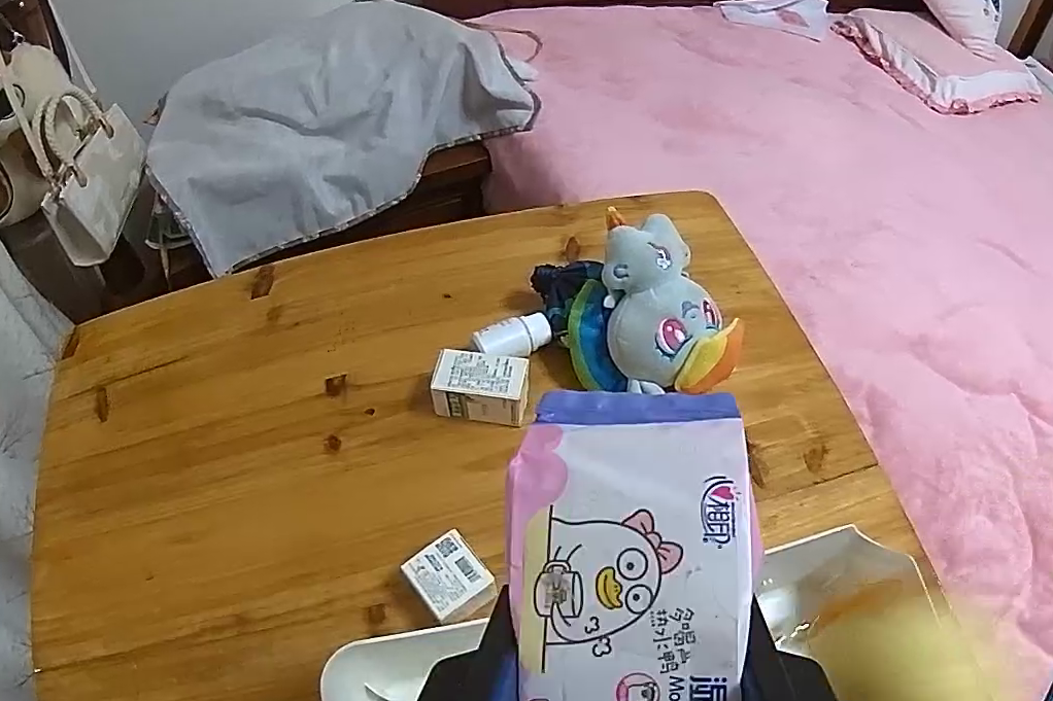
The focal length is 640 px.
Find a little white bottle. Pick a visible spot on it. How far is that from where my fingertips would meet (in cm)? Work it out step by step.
Where the fingertips would meet: pixel (615, 602), depth: about 13.1 cm
Little white bottle: pixel (514, 334), depth: about 40.9 cm
Forward = object depth - fingertip depth = 40.9 - 13.1 = 27.8 cm
Right of the fingertips: about -6.6 cm
Down from the fingertips: about -10.3 cm
Total distance = sqrt(forward^2 + right^2 + down^2) = sqrt(27.8^2 + (-6.6)^2 + (-10.3)^2) = 30.4 cm
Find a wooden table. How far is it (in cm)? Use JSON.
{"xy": [208, 423], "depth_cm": 37.5}
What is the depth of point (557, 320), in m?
0.419
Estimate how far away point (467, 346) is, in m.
0.437
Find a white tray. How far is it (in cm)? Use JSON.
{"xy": [353, 673], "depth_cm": 29.7}
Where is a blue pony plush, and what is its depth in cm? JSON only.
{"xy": [664, 322], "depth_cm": 37.5}
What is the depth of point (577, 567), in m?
0.101
